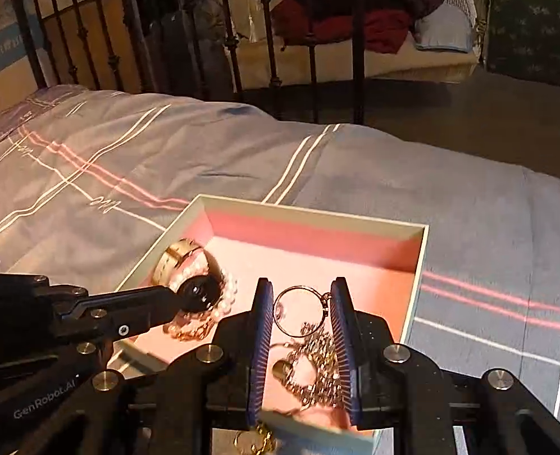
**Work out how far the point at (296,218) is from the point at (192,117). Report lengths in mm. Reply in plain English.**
From the point at (296,218) to the point at (192,117) it is 340 millimeters.

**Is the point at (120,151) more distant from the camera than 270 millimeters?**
yes

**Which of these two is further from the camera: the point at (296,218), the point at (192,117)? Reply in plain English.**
Of the point at (296,218) and the point at (192,117), the one farther from the camera is the point at (192,117).

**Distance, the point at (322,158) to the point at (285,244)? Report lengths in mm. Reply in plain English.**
The distance separating the point at (322,158) and the point at (285,244) is roughly 133 millimeters.

